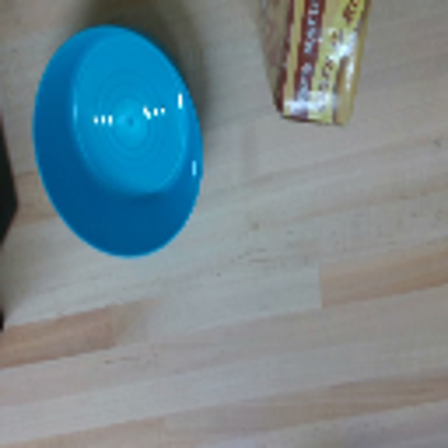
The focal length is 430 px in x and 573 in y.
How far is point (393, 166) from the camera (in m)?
0.386
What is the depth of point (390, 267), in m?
0.417
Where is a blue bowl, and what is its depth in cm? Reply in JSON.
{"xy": [113, 141], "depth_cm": 41.1}
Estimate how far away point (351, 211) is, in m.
0.401
